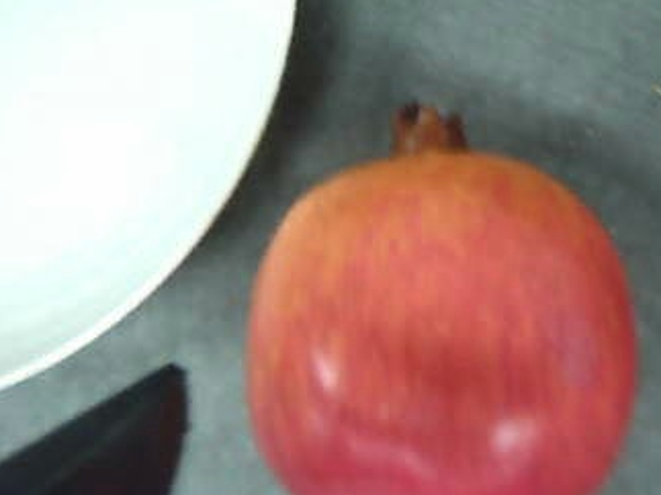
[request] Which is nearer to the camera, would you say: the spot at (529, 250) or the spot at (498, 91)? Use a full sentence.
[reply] Of the spot at (529, 250) and the spot at (498, 91), the one in front from the camera's view is the spot at (529, 250).
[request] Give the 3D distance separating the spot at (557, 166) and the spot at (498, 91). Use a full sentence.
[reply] The actual distance between the spot at (557, 166) and the spot at (498, 91) is close to 2.4 cm.
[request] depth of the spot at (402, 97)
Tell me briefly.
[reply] The spot at (402, 97) sits 22.9 cm from the camera.
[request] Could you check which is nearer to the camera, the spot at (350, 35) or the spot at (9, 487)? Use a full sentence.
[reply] Of the spot at (350, 35) and the spot at (9, 487), the camera is closer to the spot at (9, 487).
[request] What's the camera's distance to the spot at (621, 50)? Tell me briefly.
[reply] The spot at (621, 50) sits 21.4 cm from the camera.
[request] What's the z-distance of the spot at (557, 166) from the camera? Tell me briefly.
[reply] The spot at (557, 166) is at a depth of 21.7 cm.
